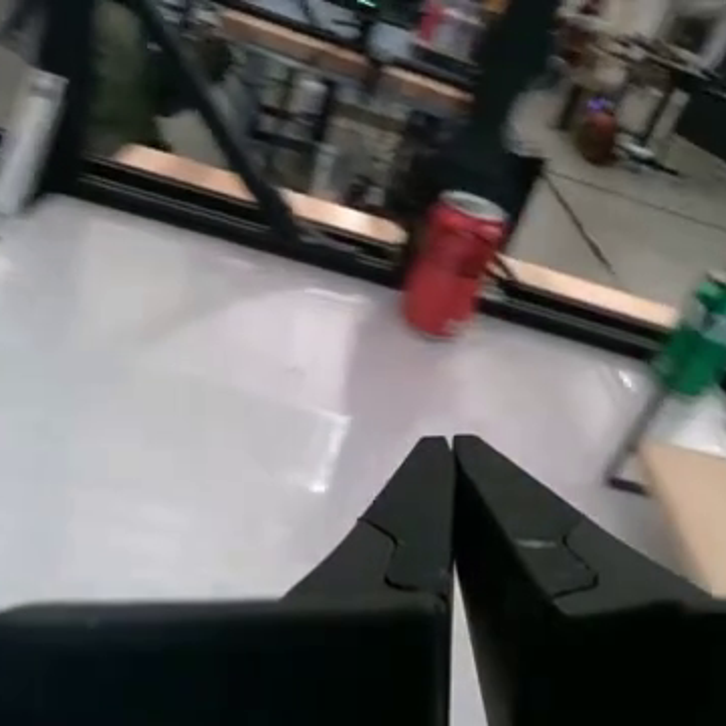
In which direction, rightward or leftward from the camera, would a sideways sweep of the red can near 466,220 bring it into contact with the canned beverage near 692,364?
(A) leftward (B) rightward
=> B
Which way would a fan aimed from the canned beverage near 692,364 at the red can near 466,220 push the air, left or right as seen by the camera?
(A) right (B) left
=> B
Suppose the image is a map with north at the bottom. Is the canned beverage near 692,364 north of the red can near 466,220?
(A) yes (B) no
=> A
